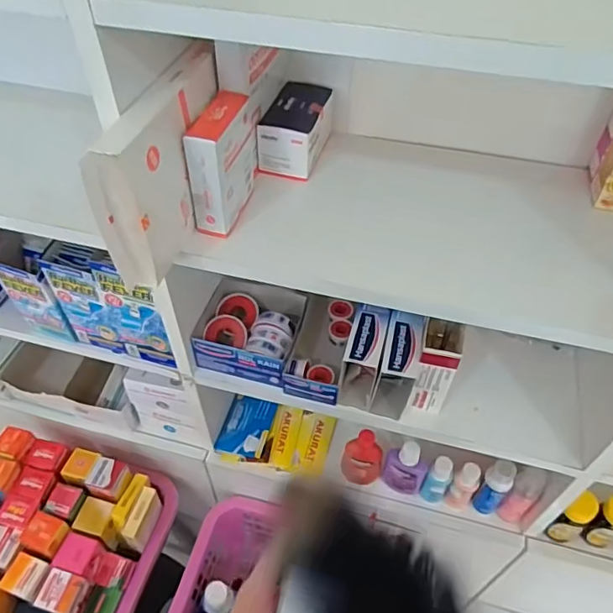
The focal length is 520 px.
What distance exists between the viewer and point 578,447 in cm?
59.7

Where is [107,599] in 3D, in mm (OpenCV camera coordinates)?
(-291, 430, 756)

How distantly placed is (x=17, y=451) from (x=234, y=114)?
645 millimetres

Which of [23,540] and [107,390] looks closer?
[23,540]

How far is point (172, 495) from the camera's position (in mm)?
879

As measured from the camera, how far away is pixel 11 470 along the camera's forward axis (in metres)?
0.784

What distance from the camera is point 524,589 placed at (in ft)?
2.860

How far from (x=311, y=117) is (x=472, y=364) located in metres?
0.369

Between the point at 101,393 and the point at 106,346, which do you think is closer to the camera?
the point at 106,346

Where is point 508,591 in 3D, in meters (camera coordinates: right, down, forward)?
(0.345, 0.486, 0.881)

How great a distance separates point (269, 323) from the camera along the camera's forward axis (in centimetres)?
64.6

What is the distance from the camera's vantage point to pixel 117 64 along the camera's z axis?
0.383m

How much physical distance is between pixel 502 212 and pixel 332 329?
0.257m

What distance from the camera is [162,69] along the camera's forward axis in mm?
433

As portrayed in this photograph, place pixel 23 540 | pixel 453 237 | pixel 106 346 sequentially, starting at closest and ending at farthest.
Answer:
pixel 453 237 < pixel 106 346 < pixel 23 540

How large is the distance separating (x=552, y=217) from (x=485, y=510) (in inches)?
16.66

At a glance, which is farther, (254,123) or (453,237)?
(453,237)

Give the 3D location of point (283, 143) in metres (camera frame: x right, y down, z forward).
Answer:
(-0.024, -0.170, 0.538)

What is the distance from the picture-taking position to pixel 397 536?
0.363 meters

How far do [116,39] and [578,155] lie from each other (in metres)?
0.479

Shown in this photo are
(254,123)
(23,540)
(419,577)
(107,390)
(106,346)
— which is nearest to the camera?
(419,577)

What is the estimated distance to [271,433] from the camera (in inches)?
32.15

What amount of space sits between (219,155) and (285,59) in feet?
0.691
